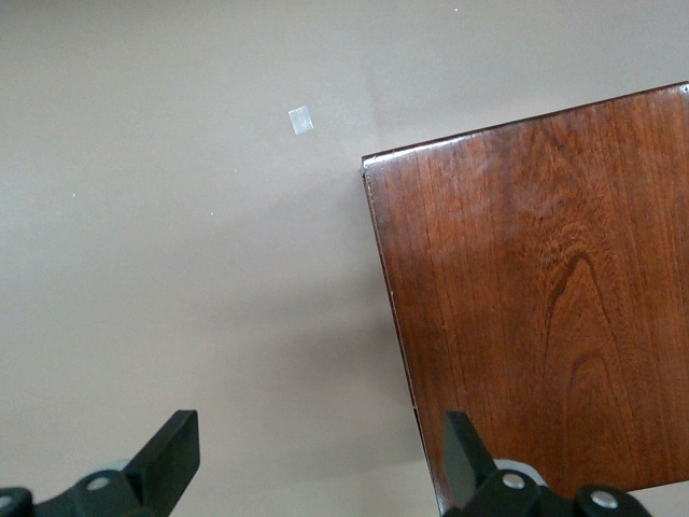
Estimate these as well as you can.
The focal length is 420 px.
[request] Q: fingertip offset to the small pale scrap at (299, 117) in gripper frame?
Options: right 5.1 centimetres; down 21.2 centimetres; forward 37.9 centimetres | right 5.1 centimetres; up 21.2 centimetres; forward 37.9 centimetres | left 5.1 centimetres; down 21.2 centimetres; forward 37.9 centimetres | left 5.1 centimetres; up 21.2 centimetres; forward 37.9 centimetres
[reply] left 5.1 centimetres; up 21.2 centimetres; forward 37.9 centimetres
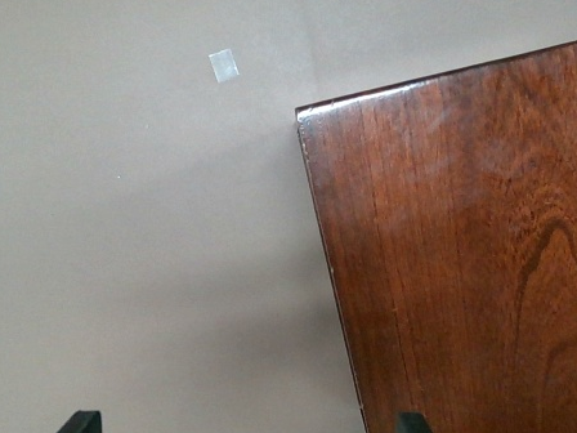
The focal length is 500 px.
[request] Q: fingertip offset to the small pale scrap at (223, 62) in gripper frame?
Options: right 5.1 centimetres; up 21.2 centimetres; forward 38.1 centimetres | left 5.1 centimetres; down 21.2 centimetres; forward 38.1 centimetres | right 5.1 centimetres; down 21.2 centimetres; forward 38.1 centimetres | left 5.1 centimetres; up 21.2 centimetres; forward 38.1 centimetres
[reply] left 5.1 centimetres; up 21.2 centimetres; forward 38.1 centimetres
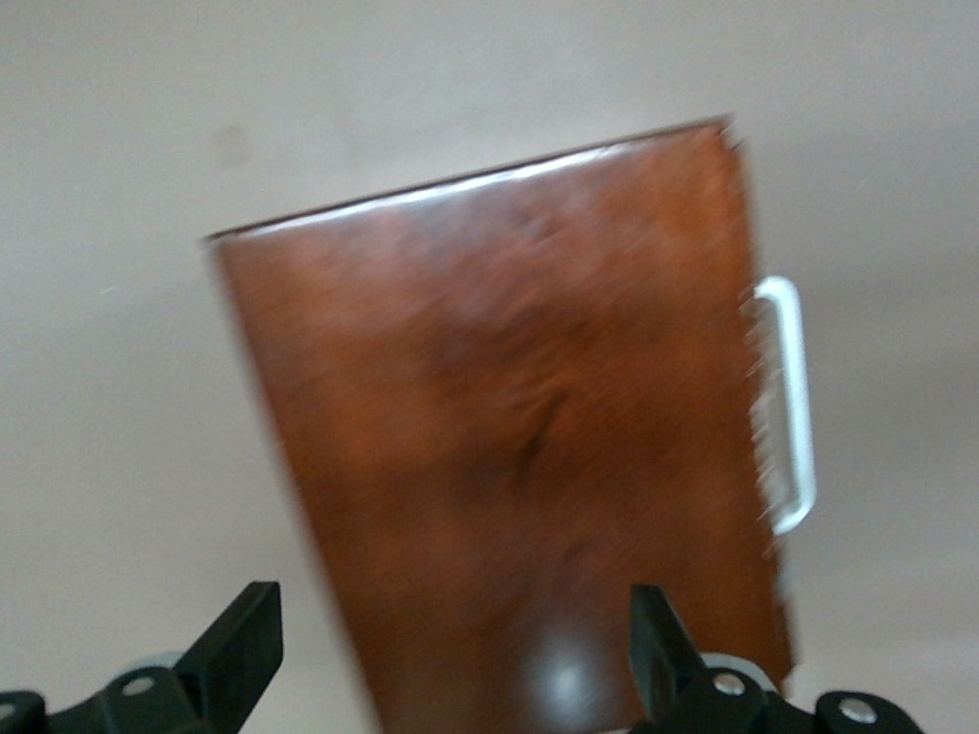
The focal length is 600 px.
[request] Q: fingertip offset to the handle at (776, 289) in gripper frame?
Options: left 24.9 centimetres; down 10.3 centimetres; forward 34.7 centimetres | right 24.9 centimetres; down 10.3 centimetres; forward 34.7 centimetres | left 24.9 centimetres; up 10.3 centimetres; forward 34.7 centimetres | right 24.9 centimetres; up 10.3 centimetres; forward 34.7 centimetres
[reply] right 24.9 centimetres; up 10.3 centimetres; forward 34.7 centimetres
